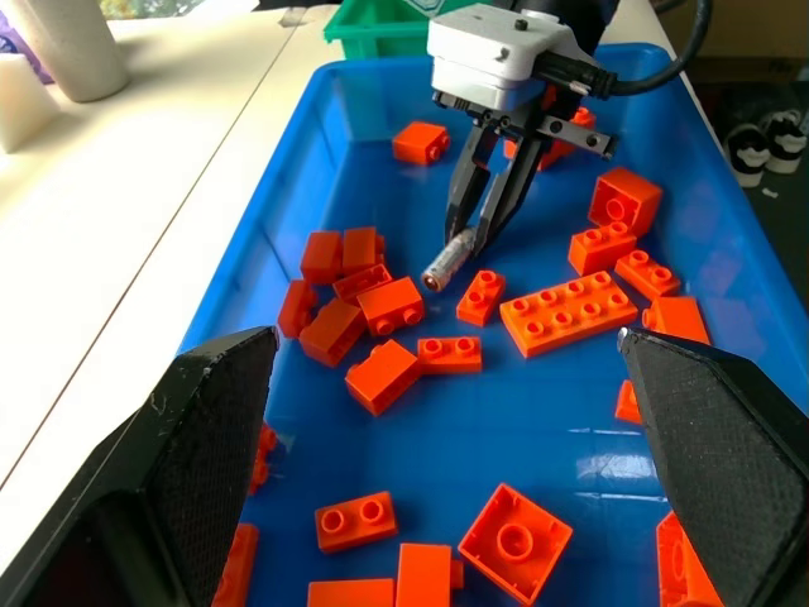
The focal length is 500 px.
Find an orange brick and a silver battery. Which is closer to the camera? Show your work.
Orange brick: pixel (360, 521), depth ~ 18.6 cm
Silver battery: pixel (436, 277), depth ~ 25.4 cm
Compare the depths: 18.6 < 25.4
Answer: orange brick
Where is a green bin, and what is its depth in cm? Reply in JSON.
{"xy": [372, 28], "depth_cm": 34.4}
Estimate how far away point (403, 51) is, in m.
0.350
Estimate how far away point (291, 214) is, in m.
0.272
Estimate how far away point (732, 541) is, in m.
0.066
